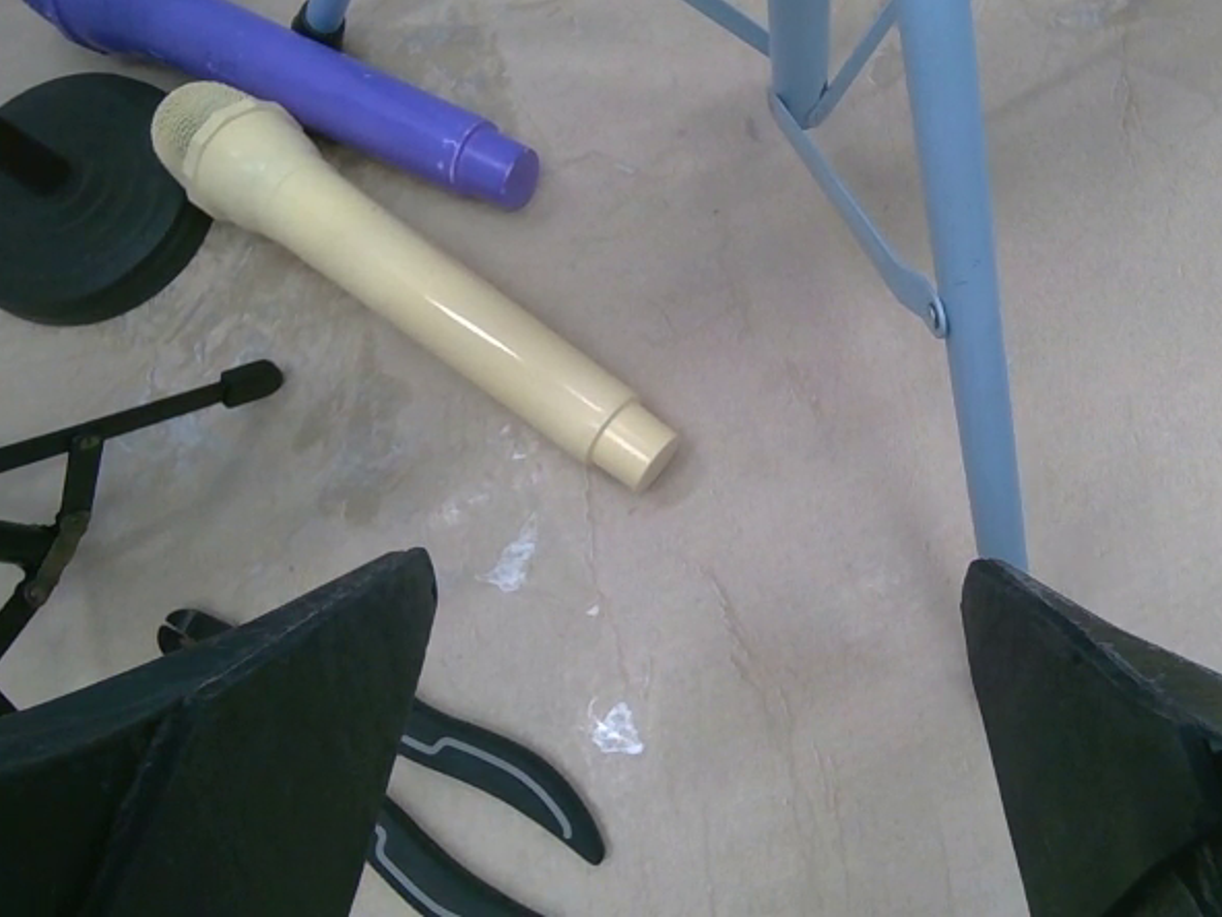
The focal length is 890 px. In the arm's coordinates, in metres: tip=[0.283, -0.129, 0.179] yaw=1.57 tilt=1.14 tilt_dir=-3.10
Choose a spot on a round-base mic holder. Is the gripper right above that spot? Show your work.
Round-base mic holder: pixel (69, 250)
Spot straight below the gripper: (762, 639)
Gap right in the picture ~ -0.273 m
Gap up in the picture ~ 0.147 m
Picture right, in the arm's axes = (cos(yaw), sin(yaw)) = (cos(1.57), sin(1.57)) = (0.001, 1.000)
Picture up, in the arm's axes = (-sin(yaw), cos(yaw)) = (-1.000, 0.001)
Move = gap right * picture right + gap up * picture up = -0.273 * (0.001, 1.000) + 0.147 * (-1.000, 0.001) = (-0.147, -0.273) m
Goal = tip + move = (0.283, -0.129) + (-0.147, -0.273) = (0.136, -0.402) m
Length of the move = sqrt((-0.147)**2 + (-0.273)**2) = 0.310 m
Lined up (within 0.02 m)? 0.310 >= 0.02, so no
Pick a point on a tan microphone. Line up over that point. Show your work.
Tan microphone: pixel (234, 147)
Spot straight below the gripper: (762, 639)
Gap right in the picture ~ -0.192 m
Gap up in the picture ~ 0.173 m
Picture right, in the arm's axes = (cos(yaw), sin(yaw)) = (cos(1.57), sin(1.57)) = (0.001, 1.000)
Picture up, in the arm's axes = (-sin(yaw), cos(yaw)) = (-1.000, 0.001)
Move = gap right * picture right + gap up * picture up = -0.192 * (0.001, 1.000) + 0.173 * (-1.000, 0.001) = (-0.173, -0.192) m
Goal = tip + move = (0.283, -0.129) + (-0.173, -0.192) = (0.110, -0.321) m
Length of the move = sqrt((-0.173)**2 + (-0.192)**2) = 0.258 m
Lined up already (within 0.02 m)? 0.258 >= 0.02, so no
